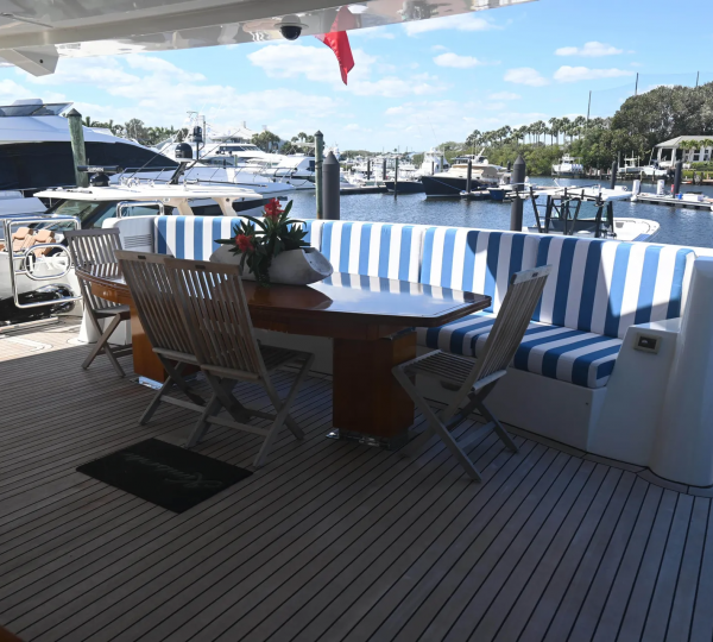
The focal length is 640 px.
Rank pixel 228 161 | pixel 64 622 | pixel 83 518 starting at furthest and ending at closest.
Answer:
pixel 228 161 → pixel 83 518 → pixel 64 622

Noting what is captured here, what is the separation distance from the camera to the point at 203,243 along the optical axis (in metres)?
5.21

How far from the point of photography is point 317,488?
8.72ft

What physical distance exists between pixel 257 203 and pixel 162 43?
345 inches

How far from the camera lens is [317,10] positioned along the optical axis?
388 centimetres

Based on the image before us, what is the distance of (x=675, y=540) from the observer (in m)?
2.33

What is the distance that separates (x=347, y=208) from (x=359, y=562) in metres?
32.9

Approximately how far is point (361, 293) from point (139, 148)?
12.6m

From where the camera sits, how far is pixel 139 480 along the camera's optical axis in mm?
2689

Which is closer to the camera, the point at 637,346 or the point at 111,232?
the point at 637,346

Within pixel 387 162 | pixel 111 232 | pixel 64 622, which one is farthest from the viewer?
pixel 387 162

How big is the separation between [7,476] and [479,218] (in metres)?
32.3

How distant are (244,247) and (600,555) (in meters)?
2.03

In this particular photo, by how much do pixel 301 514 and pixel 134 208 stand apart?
23.1ft

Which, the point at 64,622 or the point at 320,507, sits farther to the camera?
the point at 320,507

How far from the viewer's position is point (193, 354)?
9.82ft

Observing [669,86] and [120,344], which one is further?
[669,86]

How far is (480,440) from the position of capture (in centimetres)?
297

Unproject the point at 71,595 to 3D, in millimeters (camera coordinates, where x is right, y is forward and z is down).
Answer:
(-867, 1950, 835)

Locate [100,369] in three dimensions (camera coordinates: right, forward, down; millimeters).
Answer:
(-1701, 4250, 320)

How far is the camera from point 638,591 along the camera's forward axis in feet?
6.66

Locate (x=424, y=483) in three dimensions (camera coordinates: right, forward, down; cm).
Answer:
(29, 271, 69)

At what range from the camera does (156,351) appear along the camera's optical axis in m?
3.09
